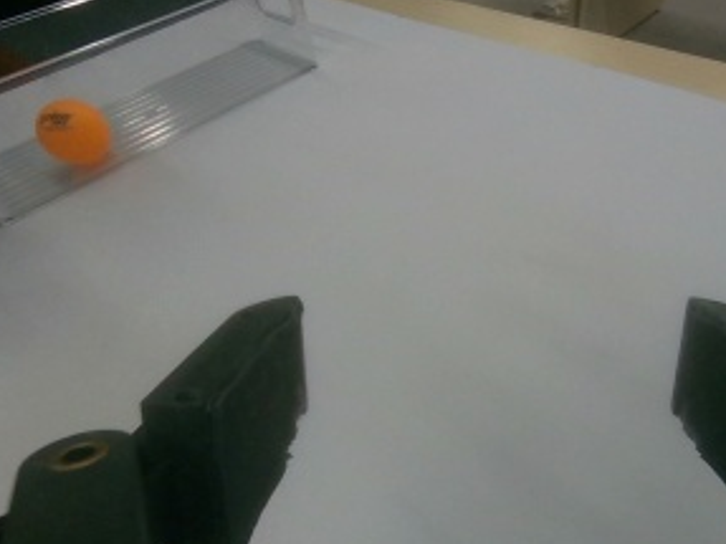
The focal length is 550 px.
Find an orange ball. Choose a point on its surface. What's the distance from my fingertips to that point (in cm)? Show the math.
Where the fingertips would meet: pixel (485, 325), depth ≈ 11.2 cm
Orange ball: pixel (72, 122), depth ≈ 33.6 cm
Ahead = object depth - fingertip depth = 33.6 - 11.2 = 22.4 cm
Right of the fingertips ≈ -23.7 cm
Down from the fingertips ≈ -11.2 cm
Straight-line distance = √(ahead² + right² + down²) = √(22.4² + (-23.7)² + (-11.2)²) = 34.5 cm
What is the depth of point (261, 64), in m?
0.44
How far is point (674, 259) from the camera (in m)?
0.27
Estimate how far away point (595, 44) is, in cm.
47.1
